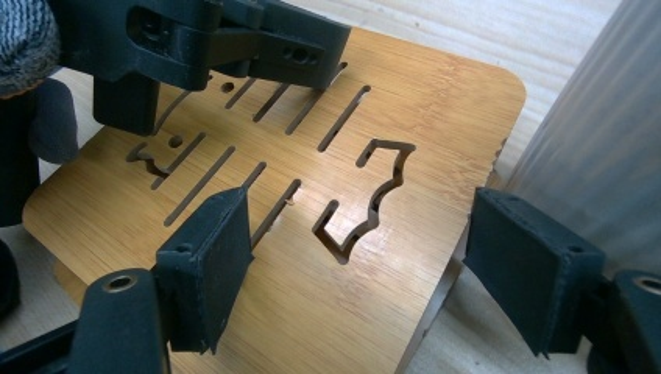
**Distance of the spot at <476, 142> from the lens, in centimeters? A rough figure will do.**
Roughly 10 centimeters.

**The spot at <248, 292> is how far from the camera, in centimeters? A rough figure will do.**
Roughly 9 centimeters.

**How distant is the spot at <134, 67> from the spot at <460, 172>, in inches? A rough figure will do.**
Best guess: 3 inches.

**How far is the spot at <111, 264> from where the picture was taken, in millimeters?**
The camera is 99 millimeters from the spot at <111, 264>.

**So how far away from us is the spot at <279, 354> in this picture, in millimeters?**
Roughly 82 millimeters.

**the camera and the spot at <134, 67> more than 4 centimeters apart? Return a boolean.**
true

